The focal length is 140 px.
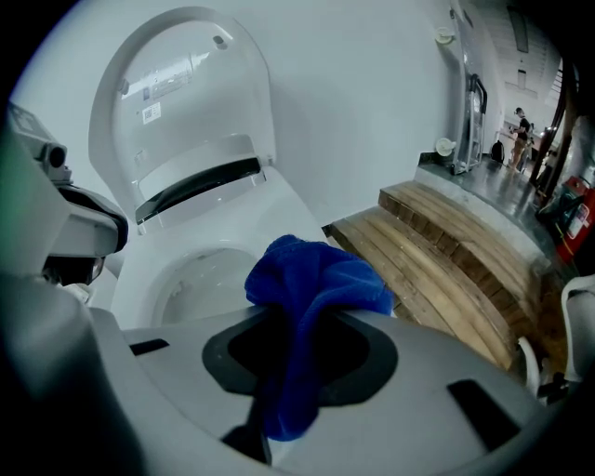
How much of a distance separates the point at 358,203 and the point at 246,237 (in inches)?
27.51

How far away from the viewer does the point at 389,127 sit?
1.695 feet

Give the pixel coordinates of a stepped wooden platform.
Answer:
(447, 250)

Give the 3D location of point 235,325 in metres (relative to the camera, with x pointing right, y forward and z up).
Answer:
(-0.034, 0.062, -0.048)

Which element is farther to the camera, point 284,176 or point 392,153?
point 392,153

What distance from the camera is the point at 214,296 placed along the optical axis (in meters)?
0.32

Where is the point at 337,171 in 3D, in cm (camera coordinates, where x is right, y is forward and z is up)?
(16.6, 58.1, 27.8)

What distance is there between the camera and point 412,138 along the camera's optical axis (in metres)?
0.59

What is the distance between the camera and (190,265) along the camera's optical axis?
0.27 meters

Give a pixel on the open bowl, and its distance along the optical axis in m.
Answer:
[200, 280], 0.307 m

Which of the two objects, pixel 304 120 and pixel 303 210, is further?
pixel 304 120

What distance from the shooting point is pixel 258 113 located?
0.808 feet

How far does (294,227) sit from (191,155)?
30.6 centimetres

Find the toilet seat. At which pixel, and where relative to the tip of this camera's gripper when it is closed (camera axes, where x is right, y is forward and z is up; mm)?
[279,216], offset (-25, 102, 80)

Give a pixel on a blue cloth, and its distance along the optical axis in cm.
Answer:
(315, 270), 10.3 cm

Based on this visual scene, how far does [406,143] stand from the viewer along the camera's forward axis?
1.985ft

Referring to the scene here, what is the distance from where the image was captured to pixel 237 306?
1.037ft

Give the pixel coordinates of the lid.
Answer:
(182, 92)

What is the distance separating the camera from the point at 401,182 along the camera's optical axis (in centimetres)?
77.5

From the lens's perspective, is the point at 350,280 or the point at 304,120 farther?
the point at 304,120

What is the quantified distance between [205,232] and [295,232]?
0.547 ft

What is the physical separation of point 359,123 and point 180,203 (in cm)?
67.0
